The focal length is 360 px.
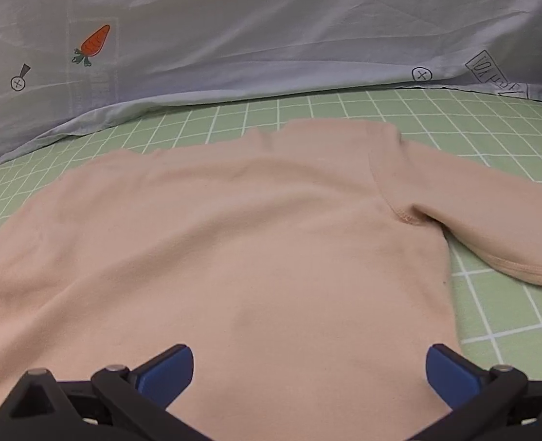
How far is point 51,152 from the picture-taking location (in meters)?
0.480

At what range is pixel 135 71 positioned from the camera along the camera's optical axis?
476mm

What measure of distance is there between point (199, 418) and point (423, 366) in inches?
4.72

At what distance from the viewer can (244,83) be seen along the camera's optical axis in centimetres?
48.6

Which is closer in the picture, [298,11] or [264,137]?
[264,137]

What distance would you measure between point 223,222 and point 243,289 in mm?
67

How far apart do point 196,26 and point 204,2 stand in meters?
0.036

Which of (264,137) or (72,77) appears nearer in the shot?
(264,137)

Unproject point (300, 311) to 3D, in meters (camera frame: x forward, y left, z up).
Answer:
(0.207, -0.017, -0.053)

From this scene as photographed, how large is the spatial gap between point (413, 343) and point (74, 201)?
34.5cm

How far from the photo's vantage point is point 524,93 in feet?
1.390

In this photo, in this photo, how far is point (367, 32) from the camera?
17.26 inches

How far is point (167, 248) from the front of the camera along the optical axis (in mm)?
261

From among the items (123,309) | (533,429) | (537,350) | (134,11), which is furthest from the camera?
(134,11)

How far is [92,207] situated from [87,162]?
0.108 meters

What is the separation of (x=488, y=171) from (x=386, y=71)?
0.764 feet

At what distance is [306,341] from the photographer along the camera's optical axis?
19.1cm

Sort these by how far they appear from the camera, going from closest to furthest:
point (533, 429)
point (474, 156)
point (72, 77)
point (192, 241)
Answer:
point (533, 429)
point (192, 241)
point (474, 156)
point (72, 77)

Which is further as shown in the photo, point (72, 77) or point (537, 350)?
point (72, 77)

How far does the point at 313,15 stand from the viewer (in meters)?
0.436

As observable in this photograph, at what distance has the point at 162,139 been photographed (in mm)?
422

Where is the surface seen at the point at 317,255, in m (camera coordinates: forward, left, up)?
(0.240, -0.031, -0.023)

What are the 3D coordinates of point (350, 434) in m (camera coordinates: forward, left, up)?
(0.147, -0.036, -0.100)
